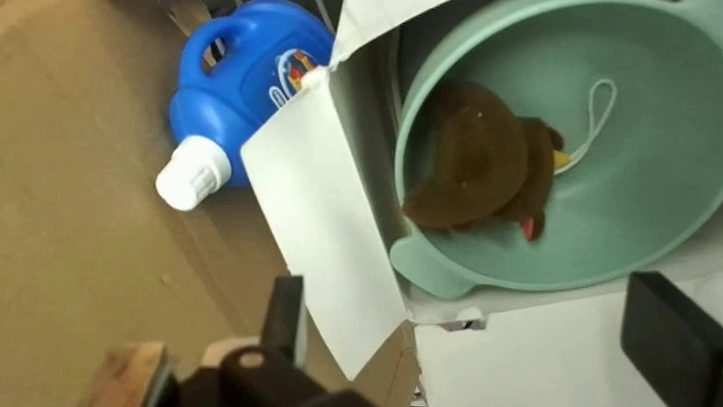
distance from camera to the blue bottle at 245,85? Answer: 28 cm
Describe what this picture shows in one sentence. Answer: A brown plush toy lies in a green bowl on an open white box, with a blue jug-like bottle with a white cap nearby and dark gripper parts at the bottom edge.
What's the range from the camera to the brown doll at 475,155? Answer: 24 cm
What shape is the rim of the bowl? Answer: The rim of the bowl is round.
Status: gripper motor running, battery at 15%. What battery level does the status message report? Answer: 15%
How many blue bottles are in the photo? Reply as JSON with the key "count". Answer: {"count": 1}
